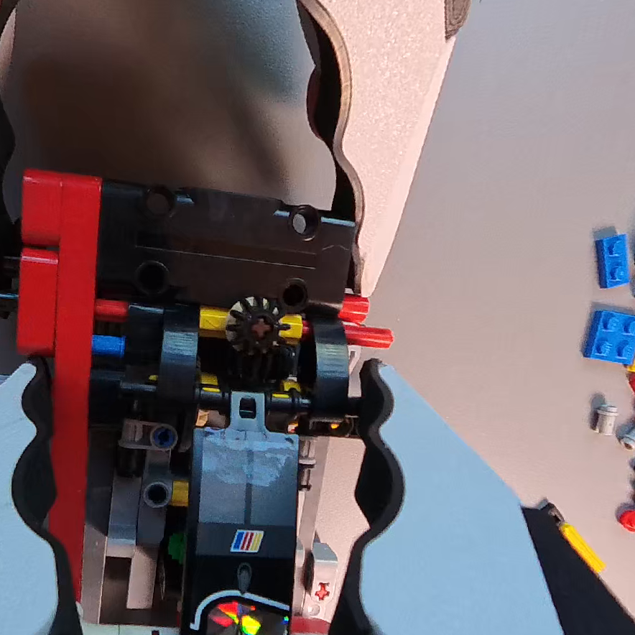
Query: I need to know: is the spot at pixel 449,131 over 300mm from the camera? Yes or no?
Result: no
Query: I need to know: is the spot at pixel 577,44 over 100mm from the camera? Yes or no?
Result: yes
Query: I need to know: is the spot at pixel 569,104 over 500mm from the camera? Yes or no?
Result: no
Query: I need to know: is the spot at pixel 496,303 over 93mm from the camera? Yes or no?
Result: yes
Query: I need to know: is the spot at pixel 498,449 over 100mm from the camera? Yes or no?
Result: yes
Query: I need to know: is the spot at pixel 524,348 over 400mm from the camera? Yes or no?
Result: no
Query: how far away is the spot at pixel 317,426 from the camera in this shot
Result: 138mm
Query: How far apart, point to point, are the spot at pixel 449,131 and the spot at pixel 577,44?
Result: 47mm
